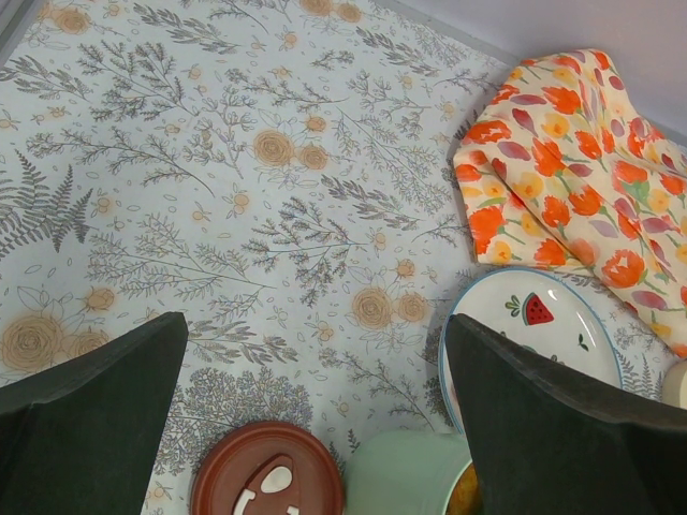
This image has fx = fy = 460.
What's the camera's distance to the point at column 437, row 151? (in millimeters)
515

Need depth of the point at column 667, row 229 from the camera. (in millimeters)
533

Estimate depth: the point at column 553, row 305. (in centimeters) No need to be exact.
49

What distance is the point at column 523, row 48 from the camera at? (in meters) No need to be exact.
0.61

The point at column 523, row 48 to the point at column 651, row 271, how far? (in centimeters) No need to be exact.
32

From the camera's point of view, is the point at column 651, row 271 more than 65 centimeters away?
no

